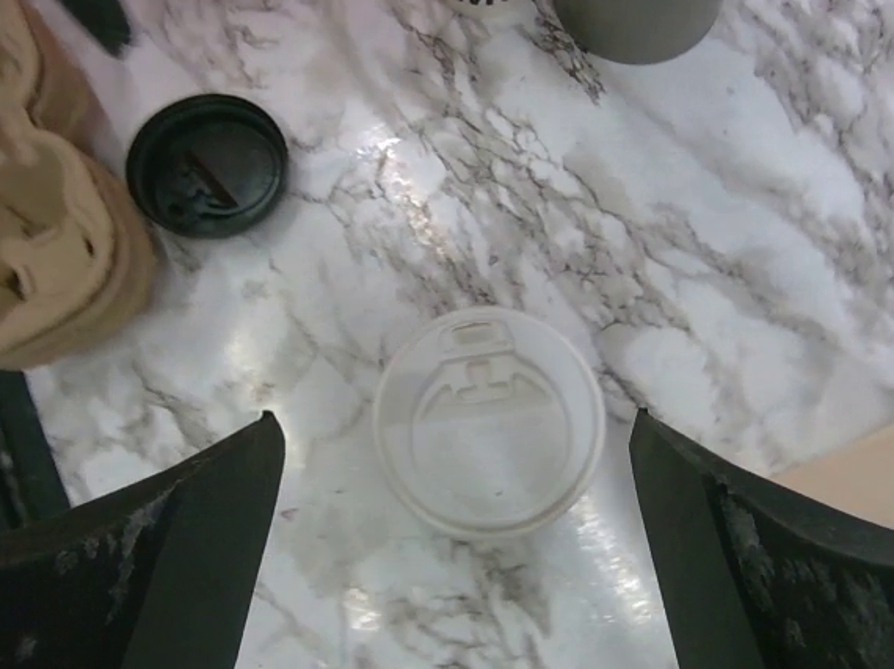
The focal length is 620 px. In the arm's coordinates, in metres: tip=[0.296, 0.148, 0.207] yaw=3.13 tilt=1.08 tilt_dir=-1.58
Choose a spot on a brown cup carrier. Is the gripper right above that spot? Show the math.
Brown cup carrier: at (65, 259)
Where the gripper would land: (466, 453)
Offset right in the image ≈ -0.223 m
Offset up in the image ≈ 0.111 m
Image right, in the arm's axes = (cos(yaw), sin(yaw)) = (cos(3.13), sin(3.13)) = (-1.000, 0.012)
Image up, in the arm's axes = (-sin(yaw), cos(yaw)) = (-0.012, -1.000)
Move = offset right × image right + offset up × image up = -0.223 × (-1.000, 0.012) + 0.111 × (-0.012, -1.000) = (0.222, -0.114) m
Goal = tip + move = (0.296, 0.148) + (0.222, -0.114) = (0.518, 0.034) m
Length of the move = √(0.222² + (-0.114)²) = 0.250 m
Lined up (within 0.02 m)? 0.250 ≥ 0.02, so no
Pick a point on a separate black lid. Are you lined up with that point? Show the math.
Separate black lid: at (209, 160)
Where the gripper would land: (466, 453)
Offset right in the image ≈ -0.158 m
Offset up in the image ≈ 0.181 m
Image right, in the arm's axes = (cos(yaw), sin(yaw)) = (cos(3.13), sin(3.13)) = (-1.000, 0.012)
Image up, in the arm's axes = (-sin(yaw), cos(yaw)) = (-0.012, -1.000)
Move = offset right × image right + offset up × image up = -0.158 × (-1.000, 0.012) + 0.181 × (-0.012, -1.000) = (0.156, -0.183) m
Goal = tip + move = (0.296, 0.148) + (0.156, -0.183) = (0.452, -0.035) m
Length of the move = √(0.156² + (-0.183)²) = 0.240 m
Lined up (within 0.02 m)? 0.240 ≥ 0.02, so no
